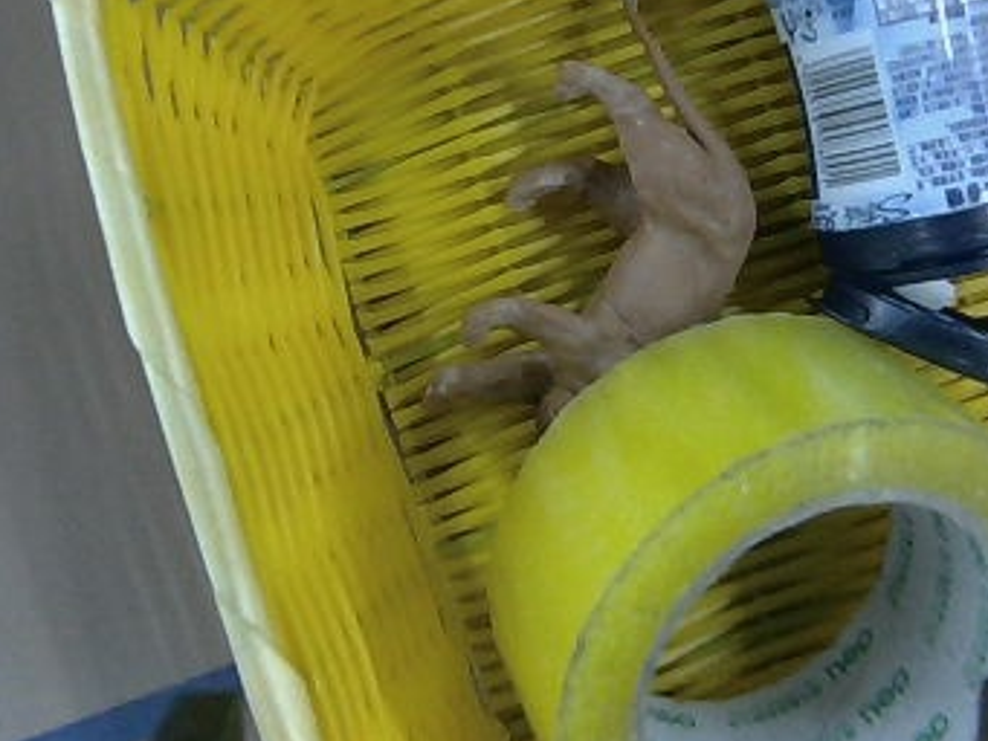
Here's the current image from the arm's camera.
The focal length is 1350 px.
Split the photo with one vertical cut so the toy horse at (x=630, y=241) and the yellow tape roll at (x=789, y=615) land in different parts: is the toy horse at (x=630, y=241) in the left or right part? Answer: Left
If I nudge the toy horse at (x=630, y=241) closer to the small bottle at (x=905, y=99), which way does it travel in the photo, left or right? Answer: Right
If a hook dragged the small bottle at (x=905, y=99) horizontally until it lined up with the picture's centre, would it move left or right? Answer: Left
